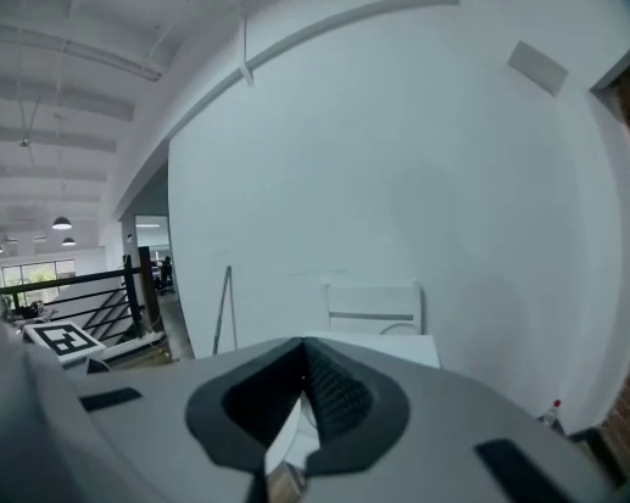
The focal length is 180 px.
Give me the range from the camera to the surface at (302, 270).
around 76.5 cm
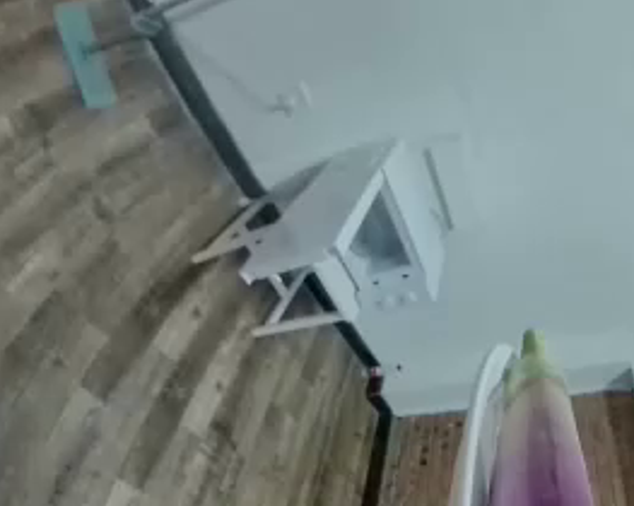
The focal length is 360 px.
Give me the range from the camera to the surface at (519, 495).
around 8.7 cm
